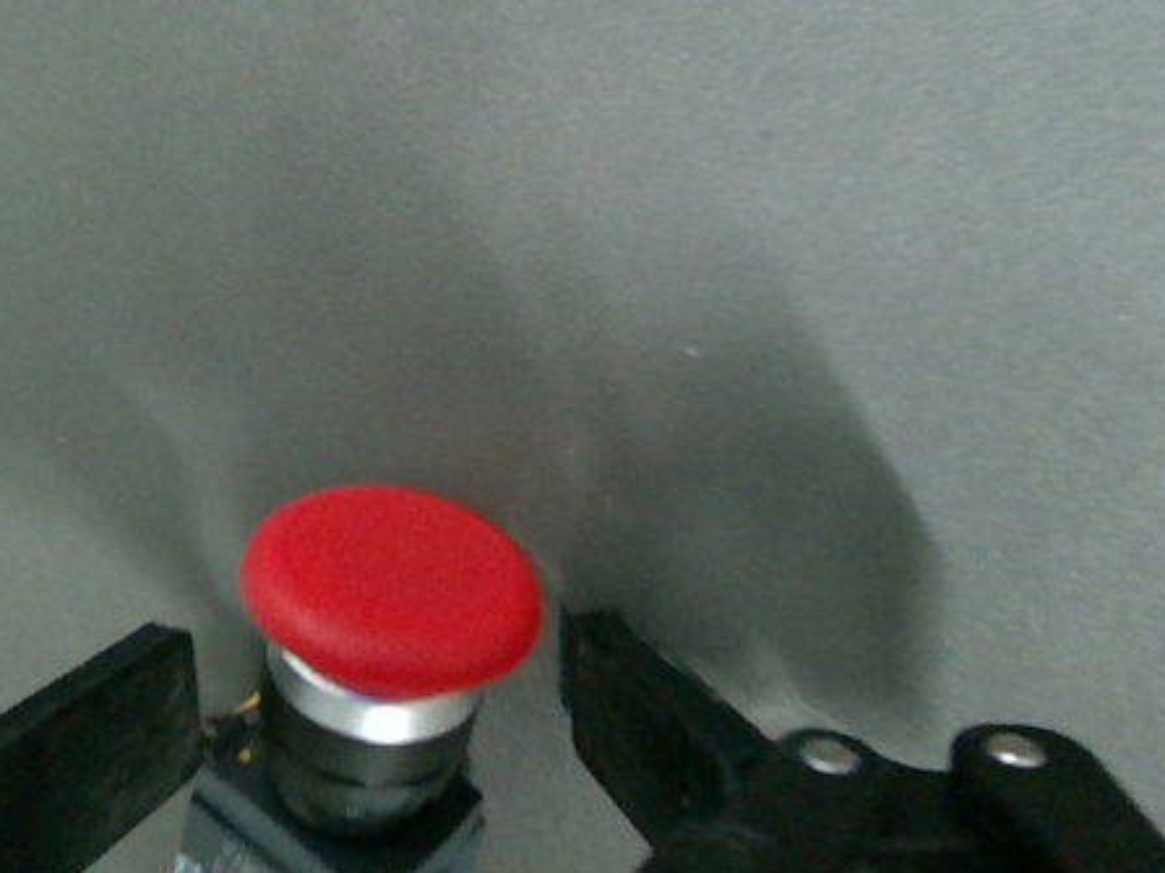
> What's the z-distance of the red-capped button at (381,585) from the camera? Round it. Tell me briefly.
About 5 in.
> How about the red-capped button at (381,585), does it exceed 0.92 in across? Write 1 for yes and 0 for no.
1
